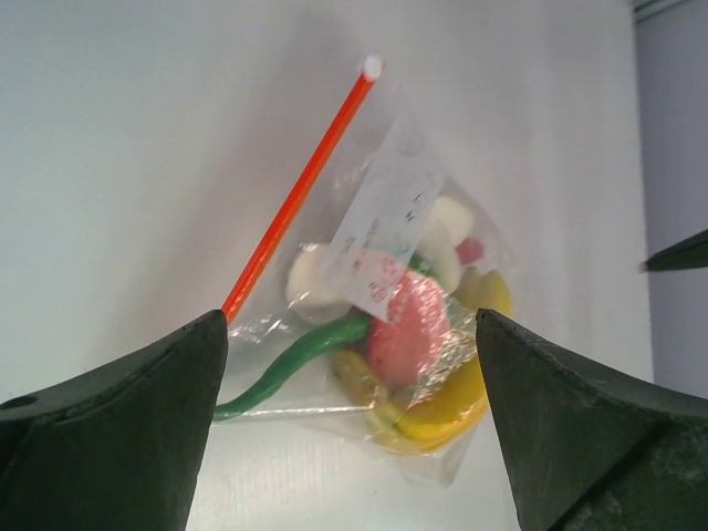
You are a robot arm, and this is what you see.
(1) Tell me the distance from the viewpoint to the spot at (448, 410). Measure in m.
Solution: 0.326 m
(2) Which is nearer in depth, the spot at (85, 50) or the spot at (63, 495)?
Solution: The spot at (63, 495)
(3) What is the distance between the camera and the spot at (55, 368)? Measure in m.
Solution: 0.242 m
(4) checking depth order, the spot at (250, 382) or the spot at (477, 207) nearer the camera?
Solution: The spot at (250, 382)
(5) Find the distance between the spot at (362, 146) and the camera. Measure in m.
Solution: 0.365 m
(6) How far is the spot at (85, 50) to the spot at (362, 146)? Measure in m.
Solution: 0.202 m
